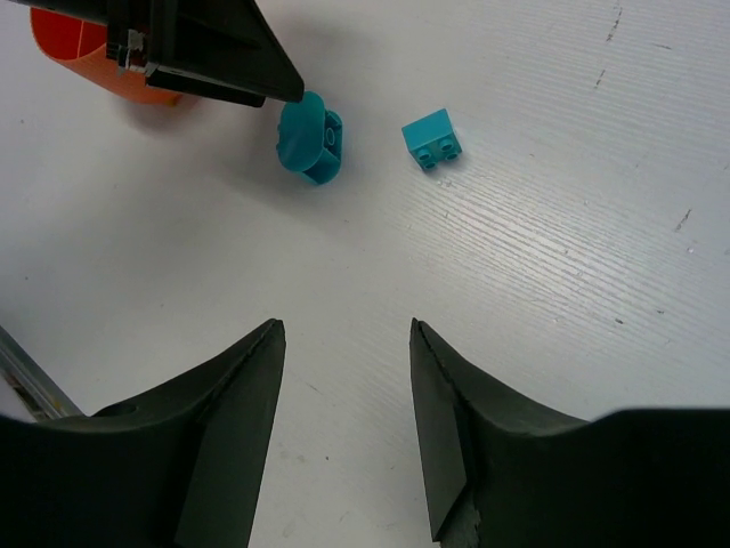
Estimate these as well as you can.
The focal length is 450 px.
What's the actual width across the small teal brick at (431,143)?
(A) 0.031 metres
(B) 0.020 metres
A
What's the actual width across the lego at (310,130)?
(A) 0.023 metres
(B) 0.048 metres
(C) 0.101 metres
B
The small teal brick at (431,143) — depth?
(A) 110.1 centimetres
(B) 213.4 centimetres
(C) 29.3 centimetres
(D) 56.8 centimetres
C
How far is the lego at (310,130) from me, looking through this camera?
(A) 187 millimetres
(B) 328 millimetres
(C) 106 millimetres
B
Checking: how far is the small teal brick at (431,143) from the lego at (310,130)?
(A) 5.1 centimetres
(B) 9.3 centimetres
B
